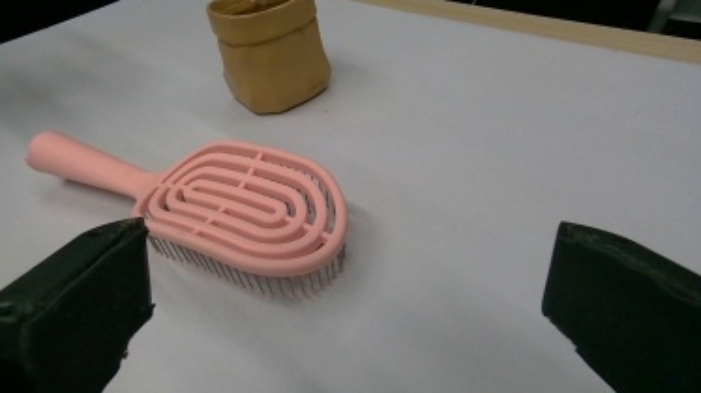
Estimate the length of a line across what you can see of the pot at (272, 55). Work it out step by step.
Physical size ≈ 7.4 cm
Edges: (221, 59), (319, 33)
Size in the image = √((319 − 221)² + (59 − 33)²) = 101 px
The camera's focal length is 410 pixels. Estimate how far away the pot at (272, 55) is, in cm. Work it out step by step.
Depth = focal length × physical size ÷ size in the image = 410 × 7.4 ÷ 101 = 30.0 cm
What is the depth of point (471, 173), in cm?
24.4
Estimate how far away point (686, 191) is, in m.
0.212
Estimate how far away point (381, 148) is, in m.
0.271
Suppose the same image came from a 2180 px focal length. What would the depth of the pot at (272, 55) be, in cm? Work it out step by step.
Depth = focal length × physical size ÷ size in the image = 2180 × 7.4 ÷ 101 = 159.7 cm
